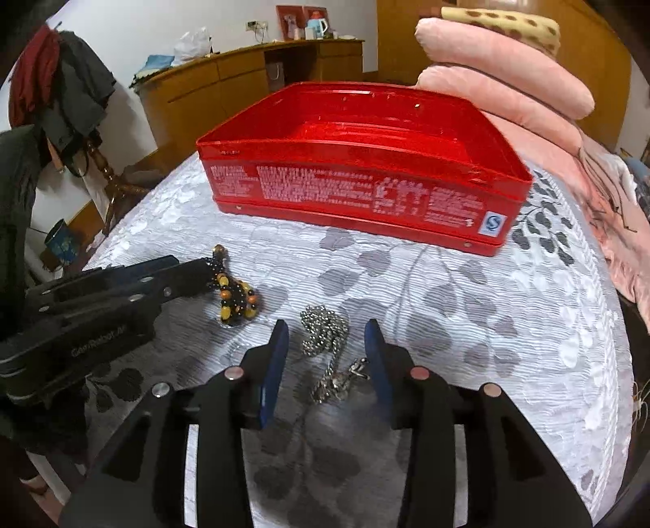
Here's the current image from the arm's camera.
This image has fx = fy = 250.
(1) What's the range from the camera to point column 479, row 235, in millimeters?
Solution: Roughly 148 millimeters from the viewpoint.
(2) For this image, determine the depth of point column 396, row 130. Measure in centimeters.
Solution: 30.4 centimeters from the camera.
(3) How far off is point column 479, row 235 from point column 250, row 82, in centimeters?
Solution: ~174.7 centimeters
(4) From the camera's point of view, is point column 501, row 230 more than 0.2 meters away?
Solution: No
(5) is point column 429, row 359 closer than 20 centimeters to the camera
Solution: Yes
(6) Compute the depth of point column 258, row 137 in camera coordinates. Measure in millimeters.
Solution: 239 millimeters.
